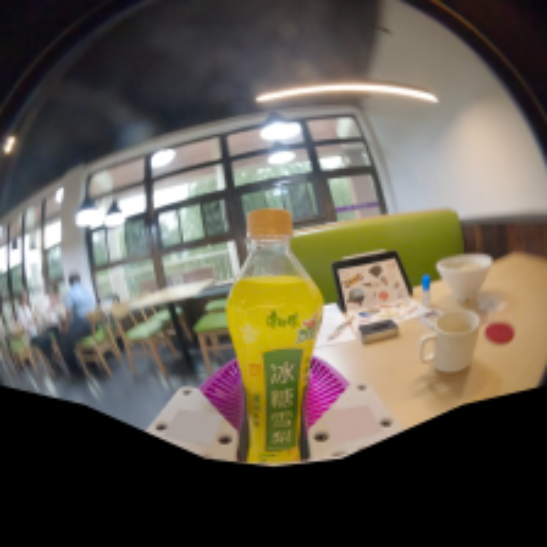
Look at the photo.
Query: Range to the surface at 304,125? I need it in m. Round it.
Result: 2.8 m
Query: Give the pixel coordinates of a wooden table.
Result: 391,367
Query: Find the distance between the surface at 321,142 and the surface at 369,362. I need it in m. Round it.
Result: 3.4 m
